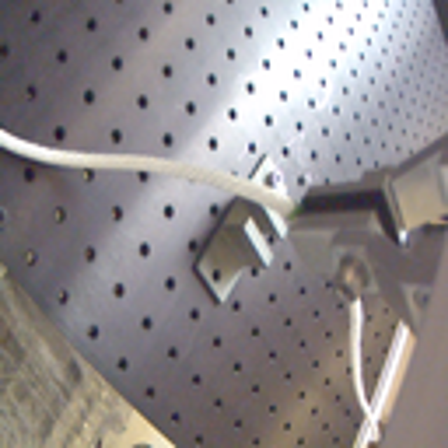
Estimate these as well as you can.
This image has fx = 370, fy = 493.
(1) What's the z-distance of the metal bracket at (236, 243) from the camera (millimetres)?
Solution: Roughly 253 mm.
